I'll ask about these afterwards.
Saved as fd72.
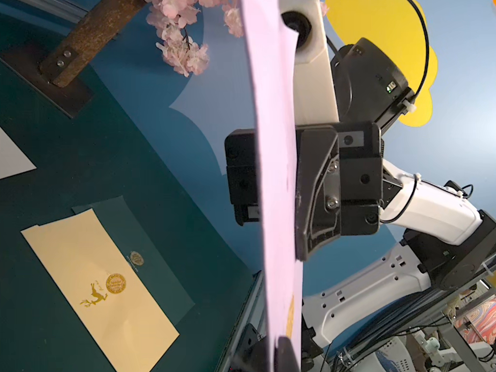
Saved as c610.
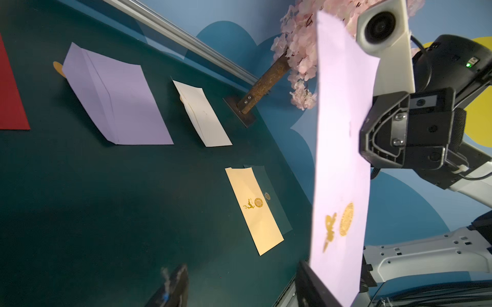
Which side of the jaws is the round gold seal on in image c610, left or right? right
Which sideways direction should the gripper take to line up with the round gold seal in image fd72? left
